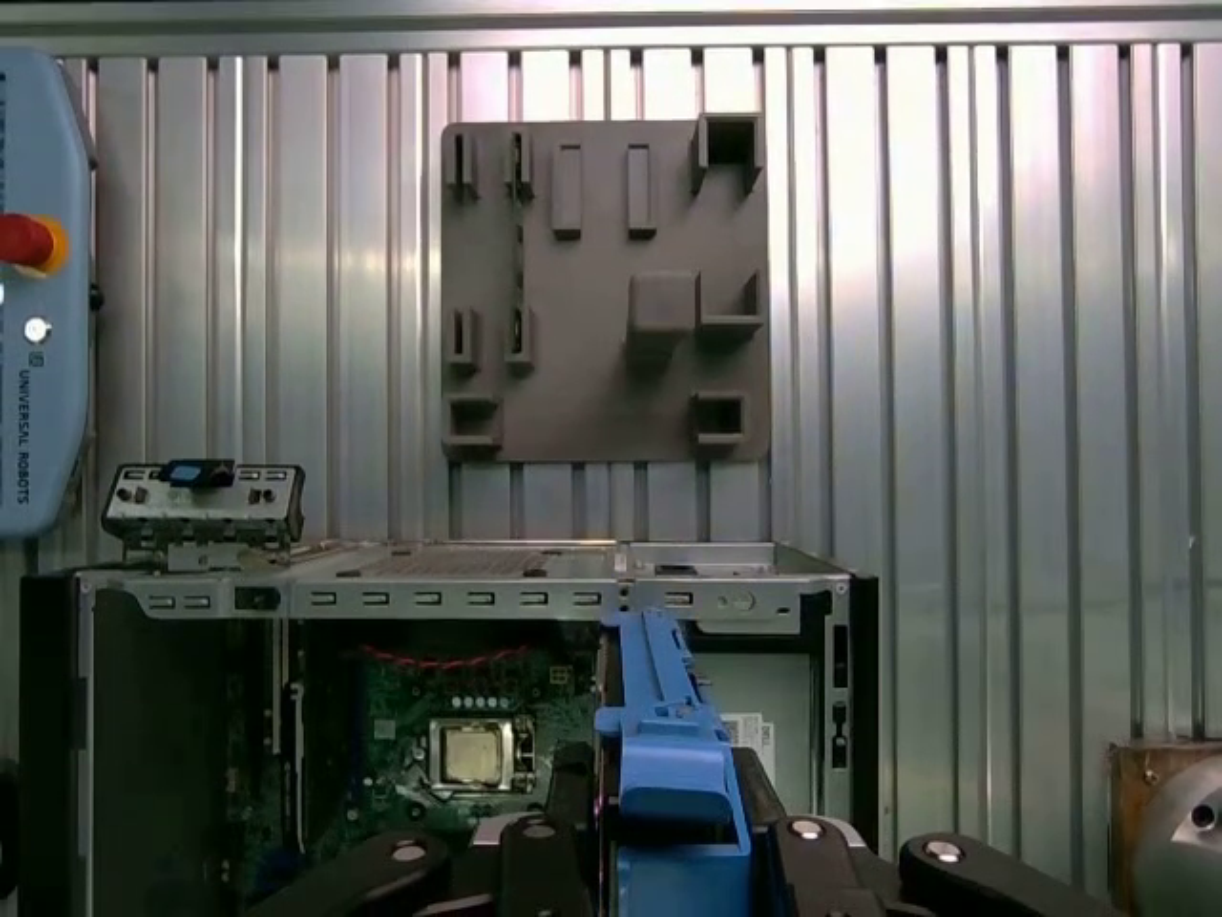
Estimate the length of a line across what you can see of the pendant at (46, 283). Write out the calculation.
Real size ≈ 28.4 cm
Edges: (46, 56), (46, 530)
Apparent size = 530 - 56 = 474 px
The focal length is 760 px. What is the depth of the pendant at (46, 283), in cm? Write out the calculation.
Distance = focal length * real size / apparent size = 760 * 28.4 / 474 = 45.5 cm
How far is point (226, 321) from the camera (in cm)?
48.7
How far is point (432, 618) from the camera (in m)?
0.315
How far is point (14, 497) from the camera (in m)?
0.444
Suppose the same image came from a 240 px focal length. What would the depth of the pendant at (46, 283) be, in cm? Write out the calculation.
Distance = focal length * real size / apparent size = 240 * 28.4 / 474 = 14.4 cm
